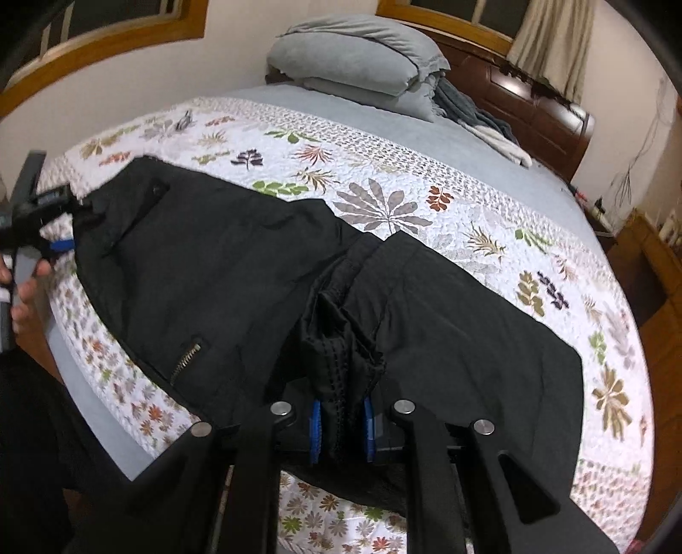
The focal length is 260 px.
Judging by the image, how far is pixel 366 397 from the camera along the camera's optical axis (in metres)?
0.085

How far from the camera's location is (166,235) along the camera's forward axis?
21.2 centimetres

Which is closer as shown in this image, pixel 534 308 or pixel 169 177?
pixel 169 177

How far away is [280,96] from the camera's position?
79.4cm

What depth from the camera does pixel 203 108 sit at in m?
0.617

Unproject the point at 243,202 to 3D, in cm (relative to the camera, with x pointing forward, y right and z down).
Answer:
(26.3, -10.7, -9.8)

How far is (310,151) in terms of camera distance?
513 millimetres

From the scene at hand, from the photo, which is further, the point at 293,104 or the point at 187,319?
the point at 293,104

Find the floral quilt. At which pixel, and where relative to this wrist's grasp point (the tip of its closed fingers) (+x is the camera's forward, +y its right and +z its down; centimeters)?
(383, 204), offset (29.7, 7.2, -18.4)

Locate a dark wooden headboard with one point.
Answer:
(528,102)

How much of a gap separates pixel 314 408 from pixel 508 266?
15.76 inches

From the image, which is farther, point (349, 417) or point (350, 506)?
point (350, 506)

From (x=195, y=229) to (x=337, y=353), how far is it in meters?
0.212

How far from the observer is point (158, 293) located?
178 mm

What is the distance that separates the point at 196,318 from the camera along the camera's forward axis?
0.573ft

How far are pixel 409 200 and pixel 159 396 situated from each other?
47.9 cm

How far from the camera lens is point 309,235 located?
26.1 cm

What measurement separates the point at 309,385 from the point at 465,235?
1.329 ft

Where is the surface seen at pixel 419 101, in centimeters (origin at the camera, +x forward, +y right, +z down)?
(87.4, 33.8, -81.9)
